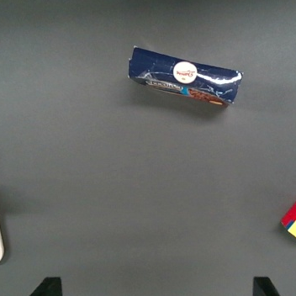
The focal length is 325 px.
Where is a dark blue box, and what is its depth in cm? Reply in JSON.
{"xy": [185, 76], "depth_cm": 44.3}
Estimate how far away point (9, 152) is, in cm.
60.7
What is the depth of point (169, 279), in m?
0.620
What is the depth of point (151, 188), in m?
0.597
